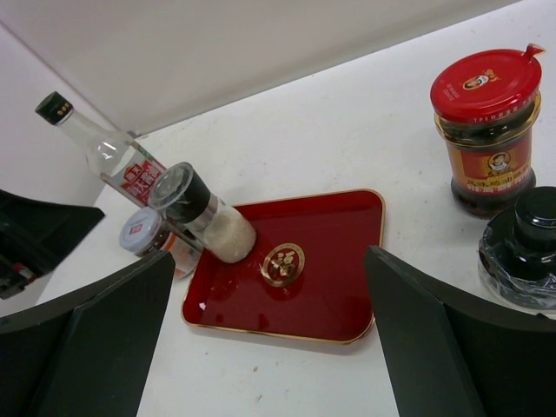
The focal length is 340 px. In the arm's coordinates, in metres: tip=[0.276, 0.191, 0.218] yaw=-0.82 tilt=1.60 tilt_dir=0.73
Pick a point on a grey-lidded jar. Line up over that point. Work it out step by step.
Grey-lidded jar: pixel (180, 195)
Going straight down, the gripper lands at: (396, 374)
Error right in the picture ≈ -0.141 m
Error up in the picture ≈ 0.156 m
Picture right, in the arm's axes = (cos(yaw), sin(yaw)) = (cos(-0.82), sin(-0.82)) = (0.682, -0.731)
Picture up, in the arm's axes = (-sin(yaw), cos(yaw)) = (0.731, 0.682)
Move = error right × picture right + error up × picture up = -0.141 × (0.682, -0.731) + 0.156 × (0.731, 0.682) = (0.018, 0.209) m
New position = tip + move = (0.276, 0.191) + (0.018, 0.209) = (0.294, 0.400) m
Length of the move = √(0.018² + 0.209²) = 0.210 m
Lined up before moving (within 0.02 m)? 0.210 ≥ 0.02, so no
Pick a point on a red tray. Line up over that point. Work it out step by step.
Red tray: pixel (317, 236)
Going straight down, the gripper lands at: (396, 374)
Error right in the picture ≈ -0.052 m
Error up in the picture ≈ 0.157 m
Picture right, in the arm's axes = (cos(yaw), sin(yaw)) = (cos(-0.82), sin(-0.82)) = (0.682, -0.731)
Picture up, in the arm's axes = (-sin(yaw), cos(yaw)) = (0.731, 0.682)
Move = error right × picture right + error up × picture up = -0.052 × (0.682, -0.731) + 0.157 × (0.731, 0.682) = (0.079, 0.145) m
New position = tip + move = (0.276, 0.191) + (0.079, 0.145) = (0.355, 0.336) m
Length of the move = √(0.079² + 0.145²) = 0.165 m
Lined up before moving (within 0.02 m)? 0.165 ≥ 0.02, so no
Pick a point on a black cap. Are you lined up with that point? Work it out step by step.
Black cap: pixel (55, 108)
Going straight down, the gripper lands at: (396, 374)
Error right in the picture ≈ -0.234 m
Error up in the picture ≈ 0.237 m
Picture right, in the arm's axes = (cos(yaw), sin(yaw)) = (cos(-0.82), sin(-0.82)) = (0.682, -0.731)
Picture up, in the arm's axes = (-sin(yaw), cos(yaw)) = (0.731, 0.682)
Move = error right × picture right + error up × picture up = -0.234 × (0.682, -0.731) + 0.237 × (0.731, 0.682) = (0.014, 0.333) m
New position = tip + move = (0.276, 0.191) + (0.014, 0.333) = (0.290, 0.524) m
Length of the move = √(0.014² + 0.333²) = 0.333 m
Lined up (within 0.02 m)? 0.333 ≥ 0.02, so no
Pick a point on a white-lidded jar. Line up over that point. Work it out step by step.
White-lidded jar: pixel (145, 234)
Going straight down, the gripper lands at: (396, 374)
Error right in the picture ≈ -0.234 m
Error up in the picture ≈ 0.170 m
Picture right, in the arm's axes = (cos(yaw), sin(yaw)) = (cos(-0.82), sin(-0.82)) = (0.682, -0.731)
Picture up, in the arm's axes = (-sin(yaw), cos(yaw)) = (0.731, 0.682)
Move = error right × picture right + error up × picture up = -0.234 × (0.682, -0.731) + 0.170 × (0.731, 0.682) = (-0.035, 0.287) m
New position = tip + move = (0.276, 0.191) + (-0.035, 0.287) = (0.241, 0.478) m
Length of the move = √((-0.035)² + 0.287²) = 0.289 m
Lined up before moving (within 0.02 m)? 0.289 ≥ 0.02, so no
